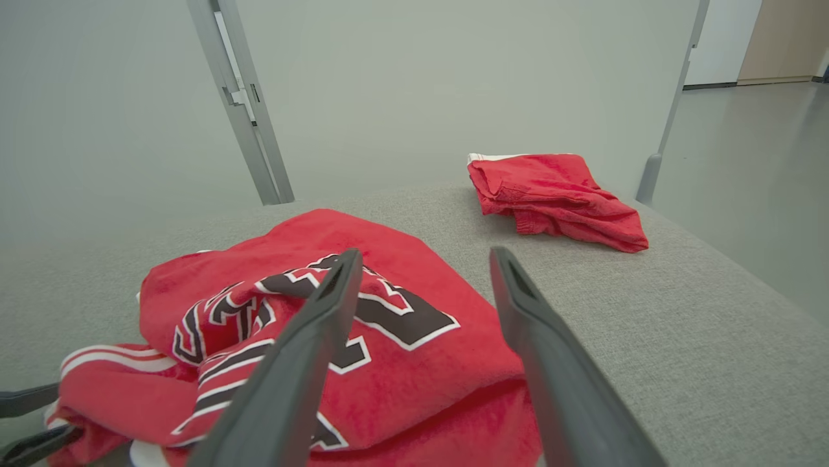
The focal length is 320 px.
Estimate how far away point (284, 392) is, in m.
0.062
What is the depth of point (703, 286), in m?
0.260
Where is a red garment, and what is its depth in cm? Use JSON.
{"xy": [424, 404], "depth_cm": 14.6}
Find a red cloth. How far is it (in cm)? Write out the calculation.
Position in the image: (539, 189)
Endpoints: (472, 181), (632, 208)
Span in the image = √((632 - 472)² + (208 - 181)²) = 162 px
Real span ≈ 16.1 cm
Depth = focal length · real span / span in the image = 320 · 16.1 / 162 = 31.8 cm
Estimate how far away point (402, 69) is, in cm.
65.2
